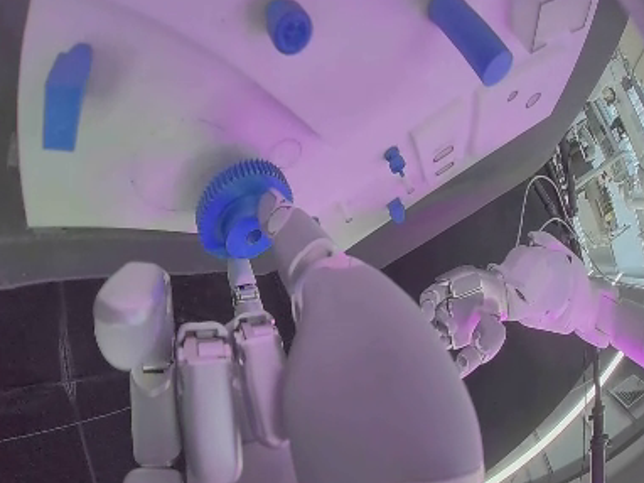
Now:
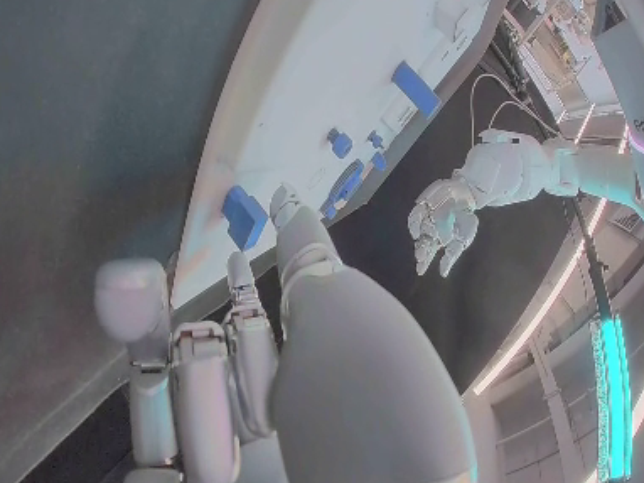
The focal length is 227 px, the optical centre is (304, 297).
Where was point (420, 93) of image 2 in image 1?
[480, 30]
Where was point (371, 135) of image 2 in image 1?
[391, 151]
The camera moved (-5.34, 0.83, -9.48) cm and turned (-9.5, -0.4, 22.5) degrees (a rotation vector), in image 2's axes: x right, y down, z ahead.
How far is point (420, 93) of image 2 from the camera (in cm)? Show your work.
In image 1: (480, 30)
Lens distortion: too large to triangulate
Depth ≈ 12.6 cm
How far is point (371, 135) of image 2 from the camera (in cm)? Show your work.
In image 1: (391, 151)
Lens distortion: too large to triangulate
Depth ≈ 24.1 cm
